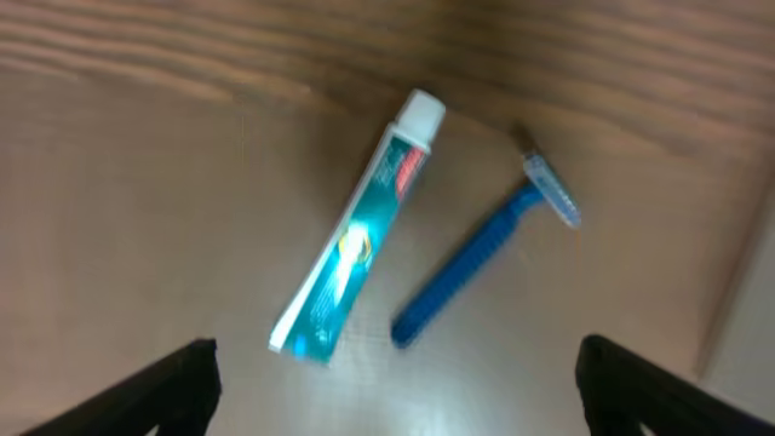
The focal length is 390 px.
Suppose a hand presses on the camera-view right side of the toothpaste tube near (308, 327) and shoves it sideways; will the toothpaste tube near (308, 327) go toward the gripper or away from the gripper?
Away from the gripper
If I'm looking into the lens and want the blue razor near (545, 188) moved next to the toothpaste tube near (308, 327), do I move it to my left or right?
Right
Would shoving the blue razor near (545, 188) rightward bring it closer to the middle of the picture?
No
